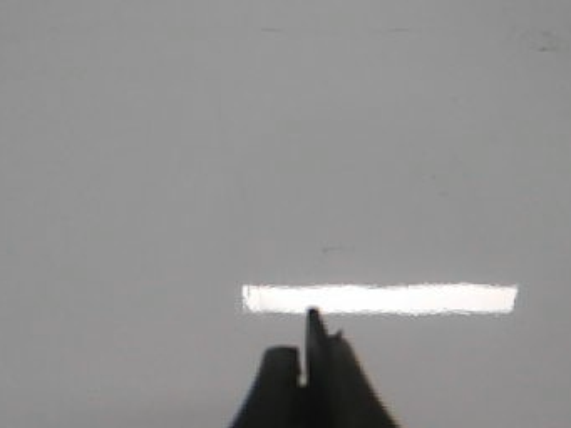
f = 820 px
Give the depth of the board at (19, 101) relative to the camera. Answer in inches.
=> 14.1in
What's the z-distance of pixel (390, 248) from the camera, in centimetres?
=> 34.3cm
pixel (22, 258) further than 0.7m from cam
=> nope
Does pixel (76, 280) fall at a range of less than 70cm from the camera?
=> yep
